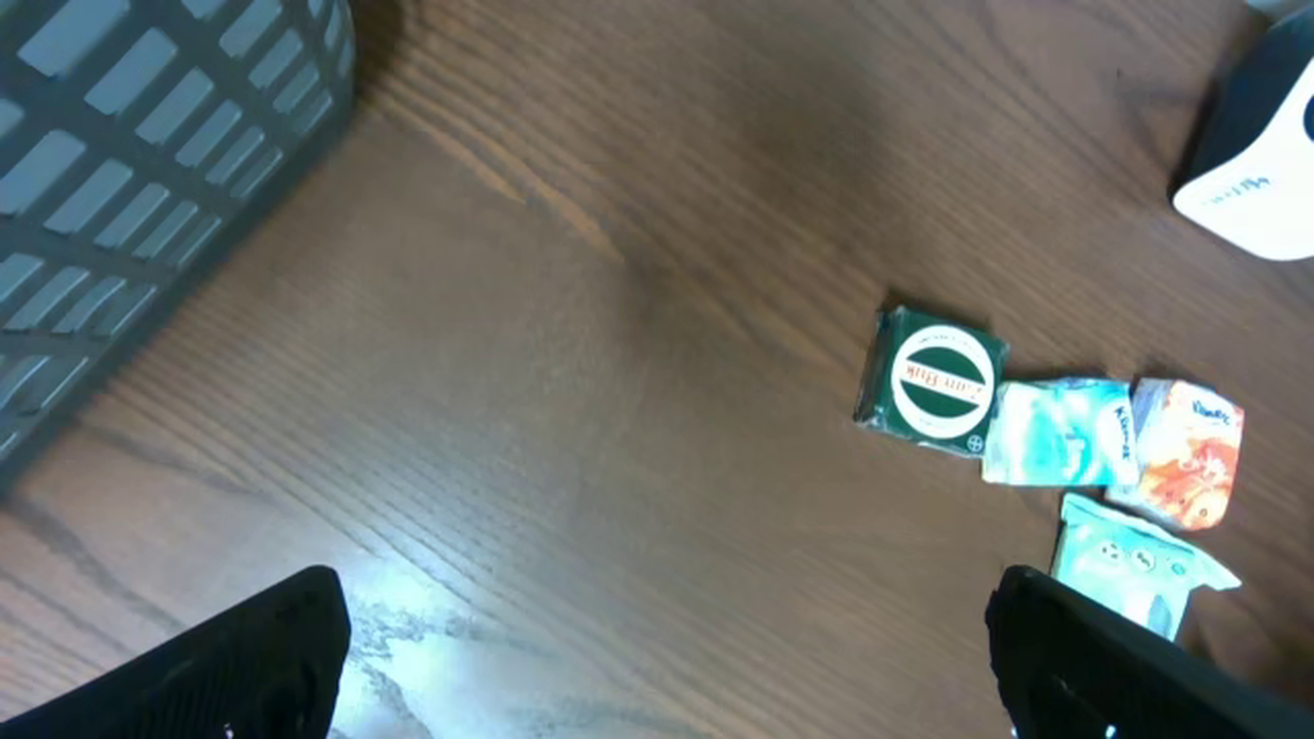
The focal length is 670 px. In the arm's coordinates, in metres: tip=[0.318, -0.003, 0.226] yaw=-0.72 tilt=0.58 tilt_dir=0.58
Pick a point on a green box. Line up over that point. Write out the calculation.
Green box: at (933, 372)
Spot straight below the gripper: (575, 488)
Gap right in the image ~ 0.172 m
Gap up in the image ~ 0.058 m
Image right, in the arm's axes = (cos(yaw), sin(yaw)) = (cos(-0.72), sin(-0.72)) = (0.752, -0.659)
Image up, in the arm's axes = (-sin(yaw), cos(yaw)) = (0.659, 0.752)
Move = gap right * image right + gap up * image up = 0.172 * (0.752, -0.659) + 0.058 * (0.659, 0.752) = (0.168, -0.070) m
Target = tip + move = (0.318, -0.003) + (0.168, -0.070) = (0.486, -0.073) m
Length of the move = sqrt(0.168**2 + (-0.070)**2) = 0.182 m
Lined up before the move (within 0.02 m)? 0.182 >= 0.02, so no
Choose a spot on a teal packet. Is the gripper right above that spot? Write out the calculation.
Teal packet: at (1124, 563)
Spot straight below the gripper: (575, 488)
Gap right in the image ~ 0.284 m
Gap up in the image ~ -0.038 m
Image right, in the arm's axes = (cos(yaw), sin(yaw)) = (cos(-0.72), sin(-0.72)) = (0.752, -0.659)
Image up, in the arm's axes = (-sin(yaw), cos(yaw)) = (0.659, 0.752)
Move = gap right * image right + gap up * image up = 0.284 * (0.752, -0.659) + (-0.038) * (0.659, 0.752) = (0.189, -0.216) m
Target = tip + move = (0.318, -0.003) + (0.189, -0.216) = (0.507, -0.219) m
Length of the move = sqrt(0.189**2 + (-0.216)**2) = 0.287 m
Lined up (within 0.02 m)? 0.287 >= 0.02, so no
